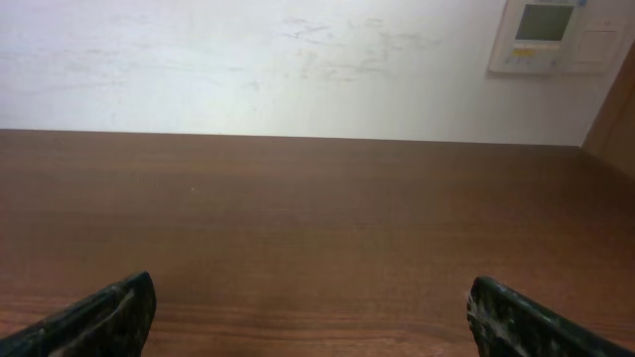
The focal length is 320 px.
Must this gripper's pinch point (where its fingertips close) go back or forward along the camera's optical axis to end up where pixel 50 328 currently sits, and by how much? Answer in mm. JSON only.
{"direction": "back", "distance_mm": 33}

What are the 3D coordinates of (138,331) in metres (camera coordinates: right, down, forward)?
(-0.047, 0.041, 0.086)

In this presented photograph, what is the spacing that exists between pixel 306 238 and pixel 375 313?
0.389ft

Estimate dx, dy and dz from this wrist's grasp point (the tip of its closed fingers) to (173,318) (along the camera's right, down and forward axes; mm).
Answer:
(-122, 87, 180)

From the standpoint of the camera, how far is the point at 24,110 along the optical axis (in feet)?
1.931

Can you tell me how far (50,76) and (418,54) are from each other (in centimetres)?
64.5

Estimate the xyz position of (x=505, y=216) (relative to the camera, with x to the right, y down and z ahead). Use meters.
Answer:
(0.255, 0.053, 0.428)

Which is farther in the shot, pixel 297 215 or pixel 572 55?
pixel 572 55

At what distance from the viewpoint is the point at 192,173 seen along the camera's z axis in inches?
19.38

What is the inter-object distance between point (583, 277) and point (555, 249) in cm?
4.2

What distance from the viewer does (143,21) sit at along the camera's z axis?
0.520 m

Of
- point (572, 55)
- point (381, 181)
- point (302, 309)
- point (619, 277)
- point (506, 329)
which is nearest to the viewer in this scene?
point (506, 329)

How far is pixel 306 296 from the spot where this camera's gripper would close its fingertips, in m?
0.221

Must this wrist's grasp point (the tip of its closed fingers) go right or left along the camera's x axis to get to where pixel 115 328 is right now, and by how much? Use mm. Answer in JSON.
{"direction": "left", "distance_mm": 47}

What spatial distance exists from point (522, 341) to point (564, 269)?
1.175ft

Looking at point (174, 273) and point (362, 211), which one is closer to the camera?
point (174, 273)

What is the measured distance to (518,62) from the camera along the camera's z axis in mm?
555

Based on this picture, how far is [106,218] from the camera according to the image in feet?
1.273

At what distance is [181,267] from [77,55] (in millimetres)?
456

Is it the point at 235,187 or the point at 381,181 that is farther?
the point at 381,181

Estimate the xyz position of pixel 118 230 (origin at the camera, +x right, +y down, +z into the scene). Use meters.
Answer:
(-0.227, 0.062, 0.371)

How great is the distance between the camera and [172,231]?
373 mm

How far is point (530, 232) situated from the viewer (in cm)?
40.0

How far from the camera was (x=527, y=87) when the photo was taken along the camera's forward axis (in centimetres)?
58.7

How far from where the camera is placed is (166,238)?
14.27 inches

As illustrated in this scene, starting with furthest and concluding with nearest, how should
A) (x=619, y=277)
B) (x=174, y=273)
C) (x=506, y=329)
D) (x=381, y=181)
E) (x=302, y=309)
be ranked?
(x=381, y=181) > (x=619, y=277) > (x=174, y=273) > (x=302, y=309) > (x=506, y=329)

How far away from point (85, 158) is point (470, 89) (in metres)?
0.674
